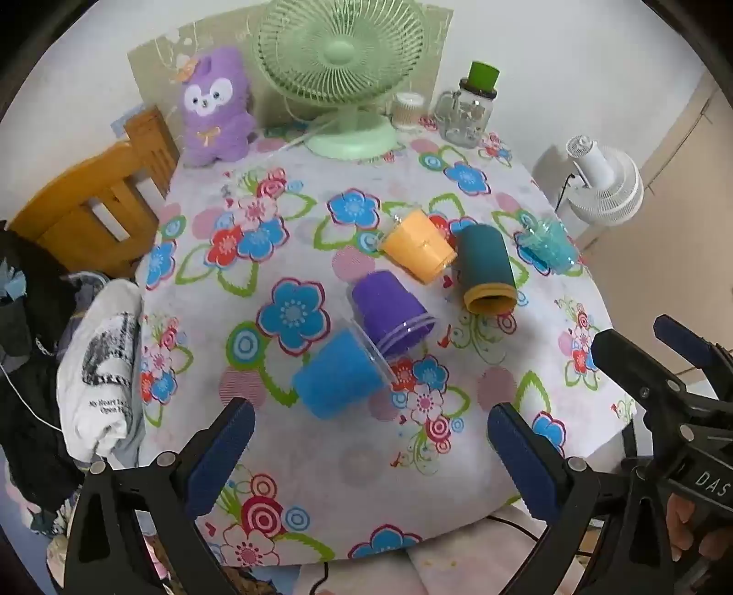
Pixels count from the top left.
How far does point (537, 203) lie from the point of view of this shot? -> approximately 43.5cm
So how far away from us is point (564, 486) in this picture? -> approximately 5.5cm
Point (518, 129) and point (522, 448): which of them is farther from the lens? -> point (518, 129)
What depth does the camera see point (583, 420) at? -> approximately 29.2cm
Measured from the camera, is point (330, 146) farther than point (279, 403)? (Y/N) -> Y
